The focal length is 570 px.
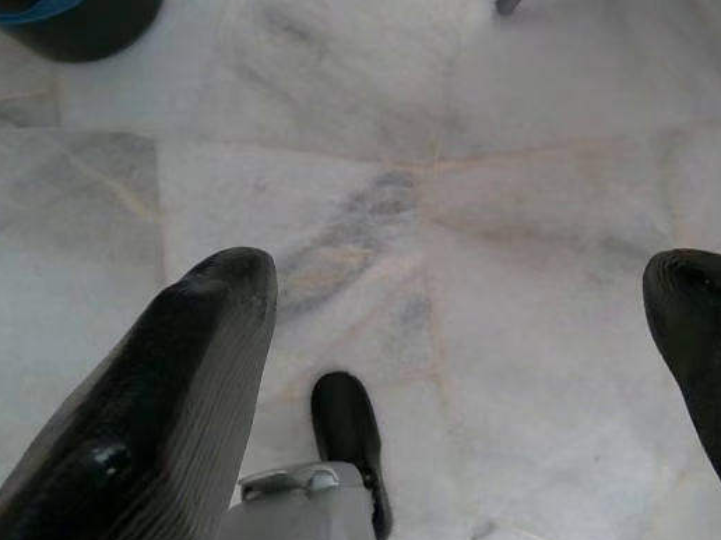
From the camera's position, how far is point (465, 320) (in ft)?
2.23

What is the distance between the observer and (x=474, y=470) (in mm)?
658

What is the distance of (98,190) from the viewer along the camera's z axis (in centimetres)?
73.5

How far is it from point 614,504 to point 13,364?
0.73 meters

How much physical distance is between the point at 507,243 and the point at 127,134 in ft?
1.67

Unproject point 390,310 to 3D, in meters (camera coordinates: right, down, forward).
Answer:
(0.036, 0.050, 0.686)

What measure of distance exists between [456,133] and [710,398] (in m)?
0.66

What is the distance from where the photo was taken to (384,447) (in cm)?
66.8

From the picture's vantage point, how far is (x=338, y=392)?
66.4 cm

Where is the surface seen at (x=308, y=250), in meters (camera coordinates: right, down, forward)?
(-0.064, -0.023, 0.703)

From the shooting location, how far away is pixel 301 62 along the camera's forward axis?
736 millimetres

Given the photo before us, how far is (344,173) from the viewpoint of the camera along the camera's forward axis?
71.2 cm

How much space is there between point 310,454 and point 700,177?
1.916ft

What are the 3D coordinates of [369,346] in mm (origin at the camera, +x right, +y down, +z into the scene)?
(11, 93, 683)

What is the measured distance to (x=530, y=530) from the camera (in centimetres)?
64.8

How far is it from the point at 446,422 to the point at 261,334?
0.61 metres

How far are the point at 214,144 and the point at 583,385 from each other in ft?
1.78

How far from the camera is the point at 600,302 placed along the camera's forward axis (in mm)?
675
